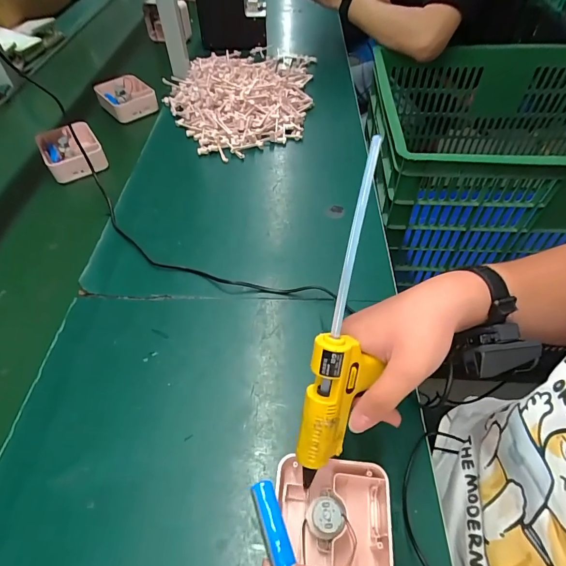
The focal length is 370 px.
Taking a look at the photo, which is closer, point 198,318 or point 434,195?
point 198,318

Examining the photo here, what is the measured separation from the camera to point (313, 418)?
0.30 meters

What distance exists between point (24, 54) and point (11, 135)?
26.9 cm

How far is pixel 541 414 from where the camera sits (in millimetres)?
292

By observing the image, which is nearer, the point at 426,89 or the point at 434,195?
the point at 434,195

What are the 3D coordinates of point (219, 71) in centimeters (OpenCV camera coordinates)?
(-14.9, -49.8, 87.1)

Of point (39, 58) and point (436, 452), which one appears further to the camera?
point (39, 58)

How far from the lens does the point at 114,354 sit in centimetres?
44.9

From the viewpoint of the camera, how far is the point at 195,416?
0.40 meters

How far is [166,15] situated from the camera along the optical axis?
84.3 cm

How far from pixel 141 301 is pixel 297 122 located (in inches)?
19.59

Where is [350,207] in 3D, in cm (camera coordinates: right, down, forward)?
(11.4, -12.6, 61.8)

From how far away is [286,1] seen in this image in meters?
1.36

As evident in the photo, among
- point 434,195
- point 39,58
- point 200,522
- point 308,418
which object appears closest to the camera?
point 308,418

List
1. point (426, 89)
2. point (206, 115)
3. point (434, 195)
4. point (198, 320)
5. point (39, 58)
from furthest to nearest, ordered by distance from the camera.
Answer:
point (39, 58) > point (426, 89) > point (206, 115) > point (434, 195) > point (198, 320)

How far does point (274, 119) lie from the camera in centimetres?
76.6

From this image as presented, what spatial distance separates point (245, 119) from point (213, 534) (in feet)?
2.27

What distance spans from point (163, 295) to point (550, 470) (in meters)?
0.45

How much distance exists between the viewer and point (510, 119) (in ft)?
3.19

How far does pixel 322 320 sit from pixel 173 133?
1.747ft

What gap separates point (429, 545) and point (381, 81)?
78.2cm

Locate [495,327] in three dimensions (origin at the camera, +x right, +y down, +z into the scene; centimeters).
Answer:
(18.8, 3.9, 32.7)

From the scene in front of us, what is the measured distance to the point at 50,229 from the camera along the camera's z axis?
0.59 meters
